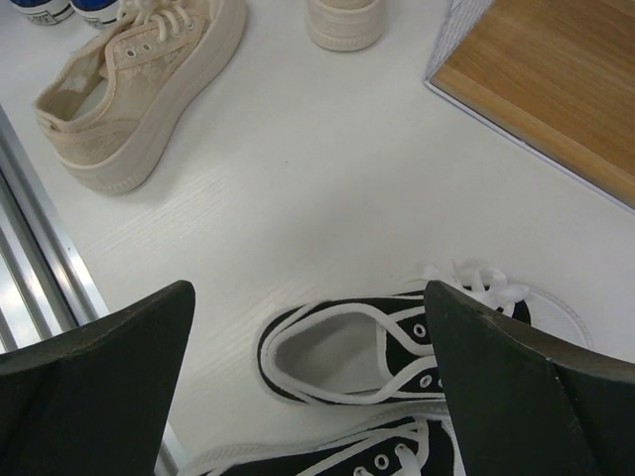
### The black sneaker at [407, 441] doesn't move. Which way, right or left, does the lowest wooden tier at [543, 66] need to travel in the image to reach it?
Left

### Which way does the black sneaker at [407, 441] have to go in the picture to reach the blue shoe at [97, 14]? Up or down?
Up

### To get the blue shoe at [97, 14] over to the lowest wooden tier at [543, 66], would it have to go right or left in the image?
Right

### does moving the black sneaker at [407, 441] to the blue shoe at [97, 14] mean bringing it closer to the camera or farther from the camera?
Farther

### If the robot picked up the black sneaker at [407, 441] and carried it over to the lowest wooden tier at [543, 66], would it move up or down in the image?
Up

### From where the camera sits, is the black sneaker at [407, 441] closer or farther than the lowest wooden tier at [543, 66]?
Closer

